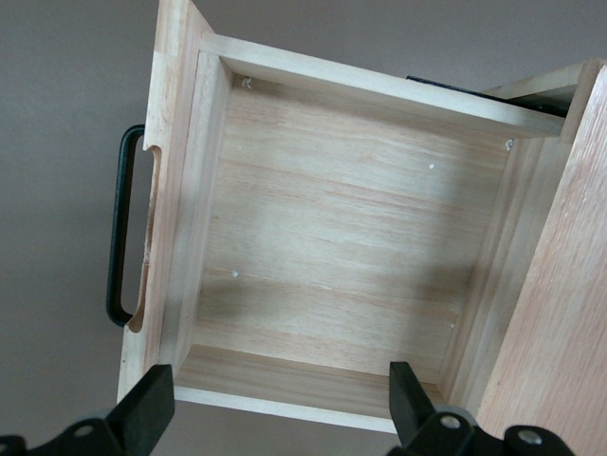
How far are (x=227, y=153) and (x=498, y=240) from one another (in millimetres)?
257

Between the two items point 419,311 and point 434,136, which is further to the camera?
point 419,311

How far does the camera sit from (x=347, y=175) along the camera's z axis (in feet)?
1.117

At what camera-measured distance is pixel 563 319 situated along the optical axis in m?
0.246

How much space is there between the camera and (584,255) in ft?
0.772

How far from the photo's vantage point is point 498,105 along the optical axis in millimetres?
265

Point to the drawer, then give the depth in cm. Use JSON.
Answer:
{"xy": [332, 247], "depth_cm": 35.7}

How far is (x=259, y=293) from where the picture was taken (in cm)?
36.6

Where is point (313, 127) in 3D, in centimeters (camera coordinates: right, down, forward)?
(0.6, -9.4, 32.9)

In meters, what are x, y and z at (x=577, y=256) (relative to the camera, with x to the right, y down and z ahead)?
(0.174, 0.015, 0.235)

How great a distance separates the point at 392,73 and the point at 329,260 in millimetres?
314

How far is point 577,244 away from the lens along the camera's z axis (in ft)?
0.766

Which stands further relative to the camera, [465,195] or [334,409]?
[465,195]

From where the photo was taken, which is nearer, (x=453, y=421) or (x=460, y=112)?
(x=453, y=421)

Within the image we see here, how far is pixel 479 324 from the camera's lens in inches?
13.21

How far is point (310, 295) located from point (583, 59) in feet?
1.713

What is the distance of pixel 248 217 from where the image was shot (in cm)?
34.7

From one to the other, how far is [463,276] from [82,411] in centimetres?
65.0
